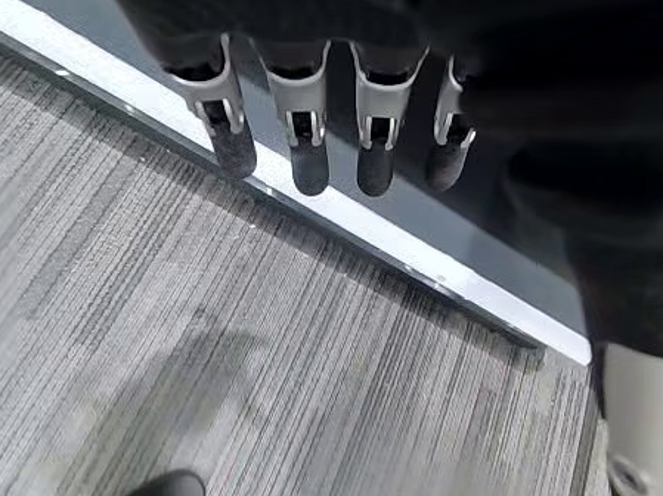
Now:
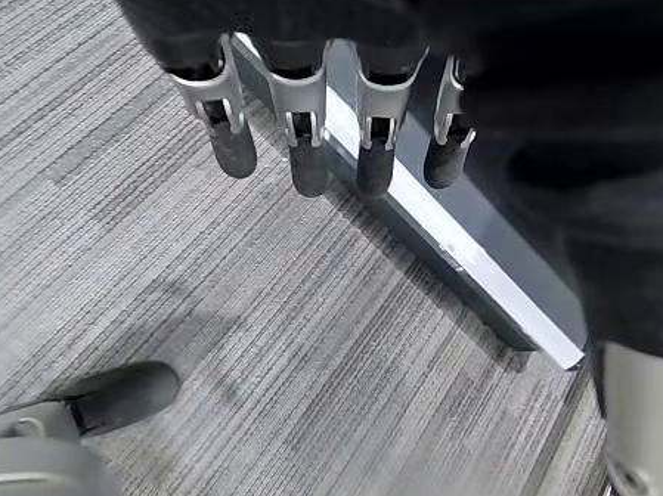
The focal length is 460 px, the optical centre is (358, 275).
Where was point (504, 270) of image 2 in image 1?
[499, 285]
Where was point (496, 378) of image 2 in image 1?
[518, 383]
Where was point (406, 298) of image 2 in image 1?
[409, 328]
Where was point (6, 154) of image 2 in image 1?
out of view
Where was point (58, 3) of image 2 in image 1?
out of view
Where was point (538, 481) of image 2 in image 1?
[584, 474]
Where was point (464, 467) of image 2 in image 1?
[508, 482]
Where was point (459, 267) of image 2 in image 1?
[455, 294]
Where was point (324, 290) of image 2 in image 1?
[325, 347]
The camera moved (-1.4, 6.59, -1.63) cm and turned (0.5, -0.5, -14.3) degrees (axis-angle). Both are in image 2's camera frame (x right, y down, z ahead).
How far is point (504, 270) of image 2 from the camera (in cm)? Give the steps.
In image 1: (499, 285)
Lens distortion: small
Without the rotation = (499, 285) rotated by (-0.5, 0.5, 14.3) degrees = (496, 324)
Parallax in y = 324 - 270 = 54 px
Pixels from centre = 324 - 275 = 49 px
Depth = (focal length * move down - pixels from centre * move ahead) / parallax = (460 * 6.59 - 49 * (-1.63)) / 54 = (3031.4 - (-79.87)) / 54 = 3111.27 / 54 = 57.6 cm
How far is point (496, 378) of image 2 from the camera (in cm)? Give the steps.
In image 1: (518, 383)
Lens distortion: small
Without the rotation = (518, 383) rotated by (-0.5, 0.5, 14.3) degrees = (491, 424)
Parallax in y = 424 - 378 = 46 px
Pixels from centre = 424 - 275 = 149 px
Depth = (focal length * move down - pixels from centre * move ahead) / parallax = (460 * 6.59 - 149 * (-1.63)) / 46 = (3031.4 - (-242.87)) / 46 = 3274.27 / 46 = 71.2 cm
